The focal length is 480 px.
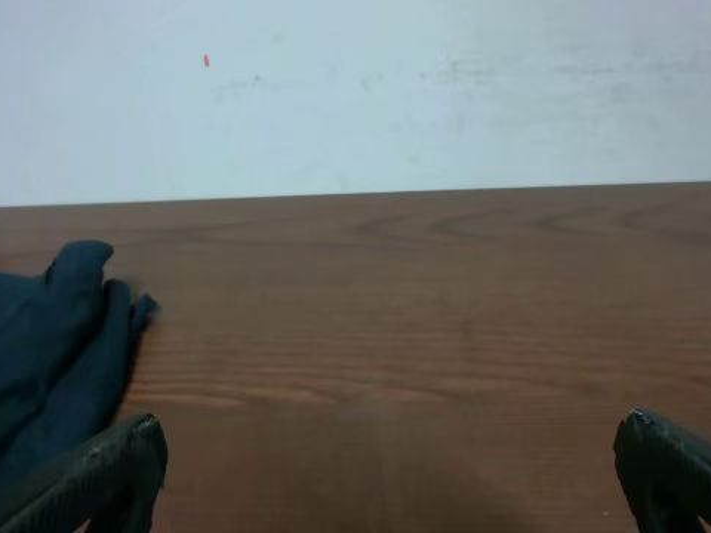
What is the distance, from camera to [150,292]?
0.46 metres

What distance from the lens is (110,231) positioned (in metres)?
0.58

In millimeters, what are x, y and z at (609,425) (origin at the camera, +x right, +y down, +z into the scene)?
(158, 99, 286)

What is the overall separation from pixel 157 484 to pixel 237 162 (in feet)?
1.80

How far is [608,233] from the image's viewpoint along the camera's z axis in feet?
1.59

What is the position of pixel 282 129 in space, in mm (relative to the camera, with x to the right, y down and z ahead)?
(-86, -163, 580)

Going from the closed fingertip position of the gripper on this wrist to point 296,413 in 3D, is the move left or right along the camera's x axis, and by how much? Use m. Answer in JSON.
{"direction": "left", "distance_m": 0.044}

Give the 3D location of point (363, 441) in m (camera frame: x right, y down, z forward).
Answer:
(0.006, 0.107, 0.295)

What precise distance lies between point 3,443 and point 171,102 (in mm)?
406

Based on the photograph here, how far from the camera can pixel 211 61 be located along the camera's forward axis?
0.55 m

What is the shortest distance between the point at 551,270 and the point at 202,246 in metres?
0.36

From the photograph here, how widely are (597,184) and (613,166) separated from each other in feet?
0.09

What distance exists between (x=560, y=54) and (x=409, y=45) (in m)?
0.17

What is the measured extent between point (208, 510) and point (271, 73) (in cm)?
44.9

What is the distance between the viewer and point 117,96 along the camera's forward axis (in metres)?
0.57

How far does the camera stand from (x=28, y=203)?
2.159 feet

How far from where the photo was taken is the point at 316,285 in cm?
44.7

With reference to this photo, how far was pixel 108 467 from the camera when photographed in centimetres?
8.0

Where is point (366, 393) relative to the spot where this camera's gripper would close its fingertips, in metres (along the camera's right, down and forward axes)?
(0.002, 0.052, 0.233)

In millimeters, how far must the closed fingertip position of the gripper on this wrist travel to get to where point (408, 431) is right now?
216

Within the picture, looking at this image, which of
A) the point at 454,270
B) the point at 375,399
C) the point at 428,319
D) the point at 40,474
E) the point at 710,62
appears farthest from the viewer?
the point at 710,62

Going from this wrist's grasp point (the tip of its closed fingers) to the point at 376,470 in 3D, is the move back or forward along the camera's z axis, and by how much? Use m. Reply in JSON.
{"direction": "forward", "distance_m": 0.182}

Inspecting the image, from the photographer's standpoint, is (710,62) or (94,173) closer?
(710,62)

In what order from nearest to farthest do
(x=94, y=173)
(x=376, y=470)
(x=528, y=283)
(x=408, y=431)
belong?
(x=376, y=470) → (x=408, y=431) → (x=528, y=283) → (x=94, y=173)

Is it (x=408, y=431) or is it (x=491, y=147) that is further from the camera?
(x=491, y=147)

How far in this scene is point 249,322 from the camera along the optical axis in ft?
1.34

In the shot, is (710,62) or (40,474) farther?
(710,62)
